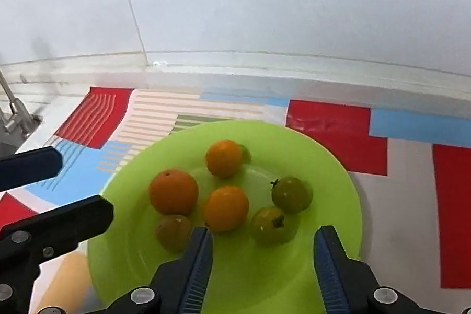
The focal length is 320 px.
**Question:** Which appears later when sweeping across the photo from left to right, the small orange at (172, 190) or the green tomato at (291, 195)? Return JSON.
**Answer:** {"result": "the green tomato"}

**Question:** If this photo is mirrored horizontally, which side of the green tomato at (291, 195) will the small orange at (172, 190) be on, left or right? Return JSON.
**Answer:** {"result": "right"}

